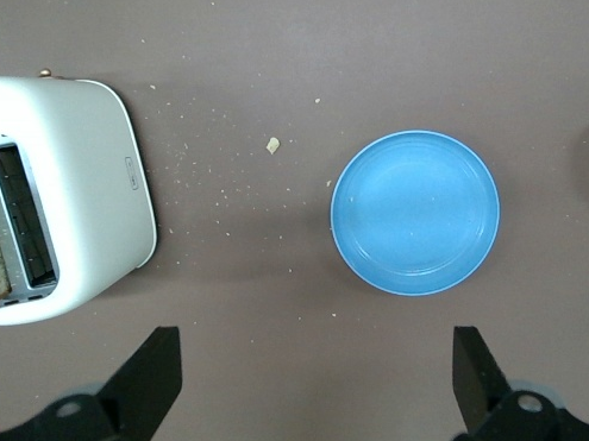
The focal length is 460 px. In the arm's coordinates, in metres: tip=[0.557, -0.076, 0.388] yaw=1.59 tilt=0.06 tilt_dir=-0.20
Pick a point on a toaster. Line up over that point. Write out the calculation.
Toaster: at (49, 142)
Spot straight below the gripper: (343, 169)
Gap right in the picture ~ -0.250 m
Gap up in the picture ~ 0.050 m
Picture right, in the arm's axes = (cos(yaw), sin(yaw)) = (cos(1.59), sin(1.59)) = (-0.019, 1.000)
Picture up, in the arm's axes = (-sin(yaw), cos(yaw)) = (-1.000, -0.019)
Move = gap right * picture right + gap up * picture up = -0.250 * (-0.019, 1.000) + 0.050 * (-1.000, -0.019) = (-0.045, -0.251) m
Goal = tip + move = (0.557, -0.076) + (-0.045, -0.251) = (0.512, -0.327) m
Length of the move = sqrt((-0.045)**2 + (-0.251)**2) = 0.255 m
Lined up before moving (within 0.02 m)? 0.255 >= 0.02, so no
